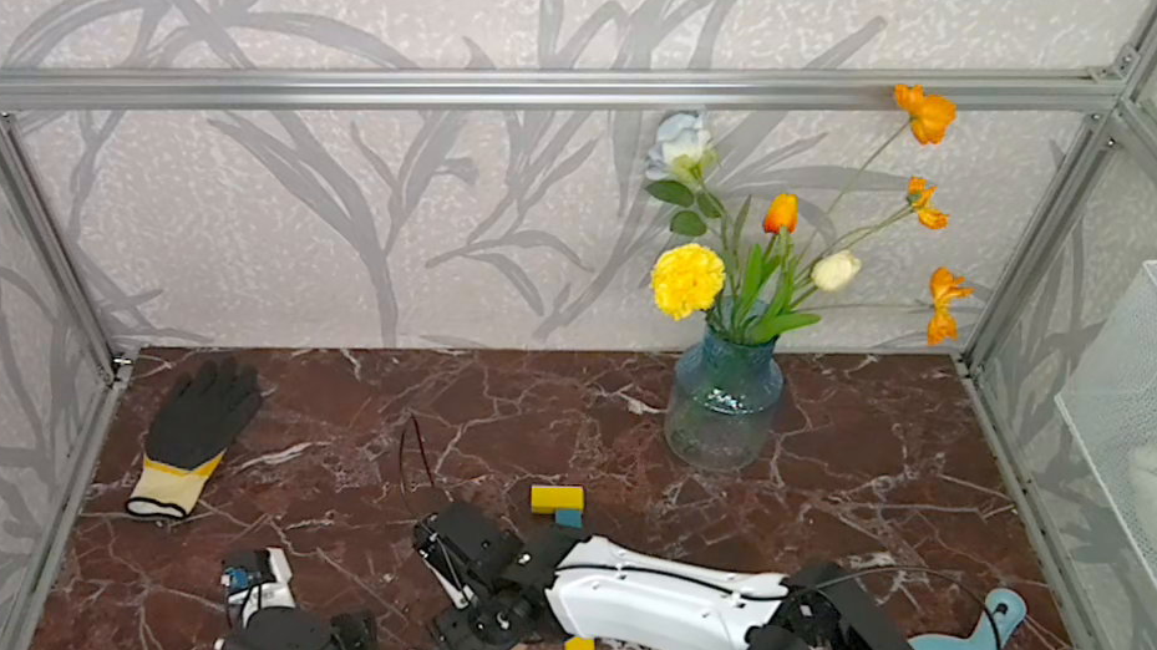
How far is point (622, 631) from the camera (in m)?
0.649
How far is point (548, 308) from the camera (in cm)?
122.6
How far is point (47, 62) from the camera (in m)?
0.957
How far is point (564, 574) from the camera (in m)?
0.676
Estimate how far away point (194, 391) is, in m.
1.172
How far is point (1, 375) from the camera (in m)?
1.046
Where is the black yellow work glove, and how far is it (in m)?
(194, 420), 1.156 m
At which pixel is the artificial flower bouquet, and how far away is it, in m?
(772, 268), 0.987 m
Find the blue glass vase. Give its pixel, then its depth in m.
(725, 386), 1.029 m
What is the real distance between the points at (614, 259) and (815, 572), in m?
0.675
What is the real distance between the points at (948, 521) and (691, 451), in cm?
30.3
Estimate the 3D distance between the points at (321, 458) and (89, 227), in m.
0.399
